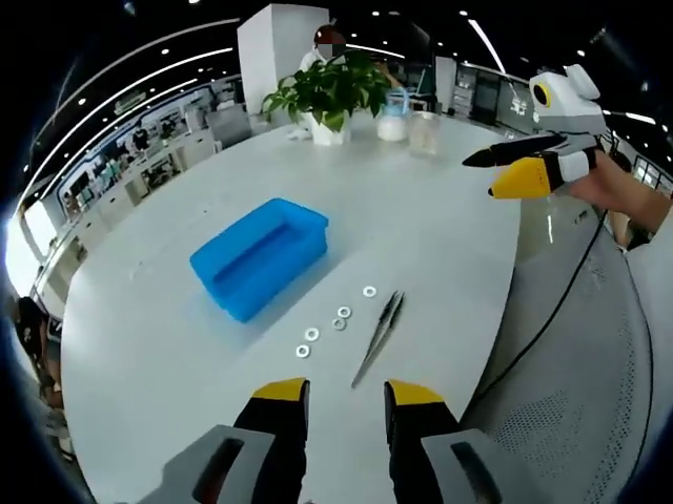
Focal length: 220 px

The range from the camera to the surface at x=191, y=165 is 71.3 inches.
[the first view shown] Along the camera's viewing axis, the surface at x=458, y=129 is 36.7 inches out.
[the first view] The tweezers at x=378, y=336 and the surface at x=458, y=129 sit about 49.8 inches from each other.
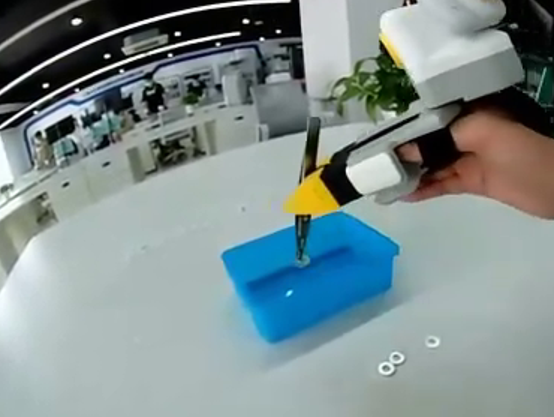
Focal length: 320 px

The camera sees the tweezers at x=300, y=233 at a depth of 9.9 inches.
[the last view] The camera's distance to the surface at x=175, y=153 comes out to 173.4 inches.
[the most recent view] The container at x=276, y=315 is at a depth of 10.9 inches.
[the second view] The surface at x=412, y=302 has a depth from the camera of 12.0 inches.
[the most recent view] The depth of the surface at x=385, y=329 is 10.9 inches.
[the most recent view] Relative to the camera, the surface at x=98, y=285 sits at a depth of 18.4 inches.
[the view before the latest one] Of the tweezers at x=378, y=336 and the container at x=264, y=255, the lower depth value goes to the tweezers.
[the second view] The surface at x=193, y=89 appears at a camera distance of 198.1 inches.
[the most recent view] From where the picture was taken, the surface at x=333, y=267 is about 15.2 inches away.
